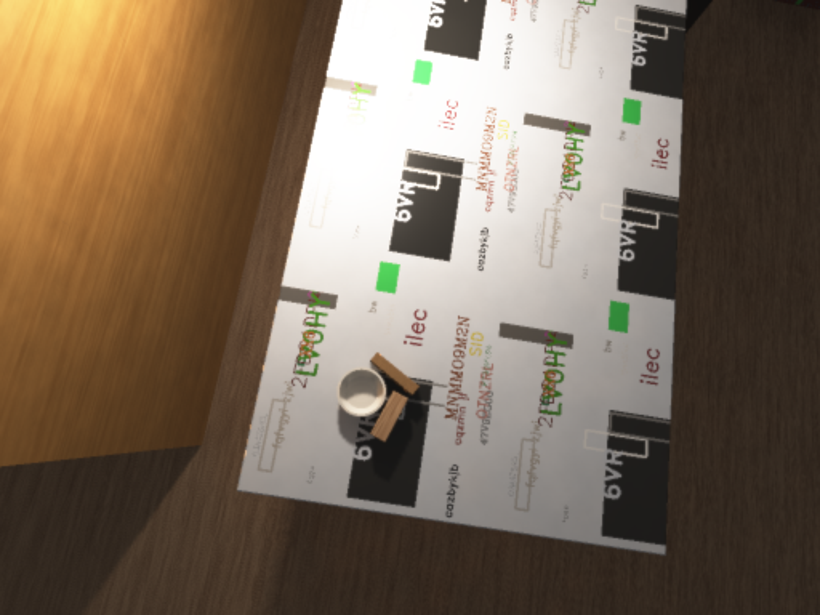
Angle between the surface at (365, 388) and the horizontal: 1°
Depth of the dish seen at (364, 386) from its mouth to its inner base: 2 centimeters
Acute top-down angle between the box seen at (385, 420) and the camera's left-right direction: 62°
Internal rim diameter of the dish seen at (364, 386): 7 centimeters
